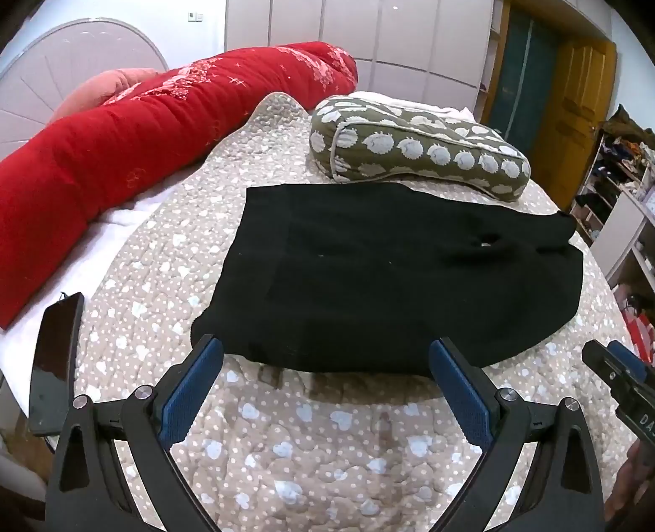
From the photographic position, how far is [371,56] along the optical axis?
1.476 m

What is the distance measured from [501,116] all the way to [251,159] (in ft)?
10.400

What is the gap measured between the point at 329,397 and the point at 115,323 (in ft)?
0.670

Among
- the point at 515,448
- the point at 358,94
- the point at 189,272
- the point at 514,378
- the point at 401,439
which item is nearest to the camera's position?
the point at 515,448

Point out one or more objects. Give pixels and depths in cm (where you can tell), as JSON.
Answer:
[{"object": "black phone", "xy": [56, 366]}, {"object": "long red quilt roll", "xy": [119, 155], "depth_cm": 25.0}, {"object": "olive bolster pillow", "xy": [414, 147], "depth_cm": 34.3}]

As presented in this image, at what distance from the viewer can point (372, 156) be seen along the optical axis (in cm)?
34.5

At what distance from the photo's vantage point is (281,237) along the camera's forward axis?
0.263 m

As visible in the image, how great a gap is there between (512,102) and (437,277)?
3312mm

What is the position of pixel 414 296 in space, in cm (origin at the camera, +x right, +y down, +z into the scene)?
(7.2, 2.5, 20.6)

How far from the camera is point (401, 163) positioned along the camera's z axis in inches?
14.10

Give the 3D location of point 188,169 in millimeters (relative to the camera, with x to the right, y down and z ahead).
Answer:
(-251, -176, 401)

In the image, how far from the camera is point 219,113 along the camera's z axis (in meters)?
0.382

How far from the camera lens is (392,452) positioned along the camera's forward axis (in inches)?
5.39

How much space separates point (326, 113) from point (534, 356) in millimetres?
433

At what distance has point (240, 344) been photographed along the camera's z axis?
0.160 m

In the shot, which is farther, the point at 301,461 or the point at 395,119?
the point at 395,119

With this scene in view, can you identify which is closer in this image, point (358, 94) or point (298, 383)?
point (298, 383)

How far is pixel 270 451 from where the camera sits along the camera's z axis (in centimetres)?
13.3
